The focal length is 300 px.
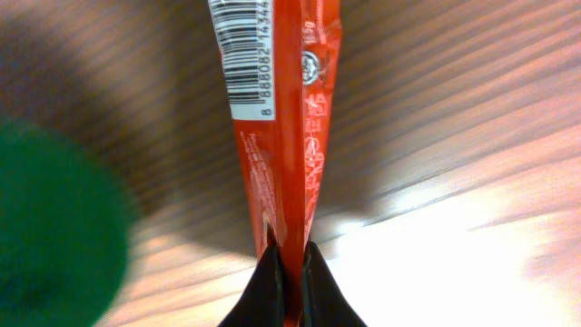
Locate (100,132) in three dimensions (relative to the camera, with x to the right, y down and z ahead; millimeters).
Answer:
(-60, -10, 94)

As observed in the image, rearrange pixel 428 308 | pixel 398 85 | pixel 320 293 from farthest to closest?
pixel 428 308, pixel 398 85, pixel 320 293

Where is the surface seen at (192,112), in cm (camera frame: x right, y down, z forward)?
(-2.9, -1.5, 8.9)

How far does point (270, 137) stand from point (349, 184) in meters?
0.032

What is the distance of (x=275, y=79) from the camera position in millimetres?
70

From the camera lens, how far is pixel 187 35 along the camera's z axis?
8.3cm

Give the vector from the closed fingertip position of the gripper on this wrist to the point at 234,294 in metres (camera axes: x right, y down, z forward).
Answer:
(-0.019, 0.014, 0.014)

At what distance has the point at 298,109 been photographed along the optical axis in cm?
7.0

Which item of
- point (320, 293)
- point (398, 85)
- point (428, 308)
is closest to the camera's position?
point (320, 293)

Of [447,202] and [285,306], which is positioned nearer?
[285,306]

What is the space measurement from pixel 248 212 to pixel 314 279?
0.124 ft

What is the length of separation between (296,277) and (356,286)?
38 mm

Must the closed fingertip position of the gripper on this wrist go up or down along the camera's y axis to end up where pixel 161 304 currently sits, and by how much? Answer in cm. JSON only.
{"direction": "down", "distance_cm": 2.0}

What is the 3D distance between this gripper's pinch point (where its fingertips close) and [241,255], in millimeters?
18

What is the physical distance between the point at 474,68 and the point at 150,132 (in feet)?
0.314

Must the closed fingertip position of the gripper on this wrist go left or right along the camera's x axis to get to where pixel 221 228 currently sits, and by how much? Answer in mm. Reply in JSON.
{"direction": "left", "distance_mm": 23}

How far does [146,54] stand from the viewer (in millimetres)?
85

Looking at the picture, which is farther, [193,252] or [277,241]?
[193,252]

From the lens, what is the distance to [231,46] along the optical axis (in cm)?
7.2

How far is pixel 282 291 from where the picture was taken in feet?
0.222

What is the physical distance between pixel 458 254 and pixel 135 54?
11.8 centimetres

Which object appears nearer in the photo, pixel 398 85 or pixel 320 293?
pixel 320 293

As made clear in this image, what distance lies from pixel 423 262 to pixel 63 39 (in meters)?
0.132

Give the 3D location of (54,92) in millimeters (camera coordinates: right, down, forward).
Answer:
(-73, -22, 92)

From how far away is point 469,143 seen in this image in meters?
0.084

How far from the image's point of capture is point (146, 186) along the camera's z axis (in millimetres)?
98

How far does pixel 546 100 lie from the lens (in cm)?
7.9
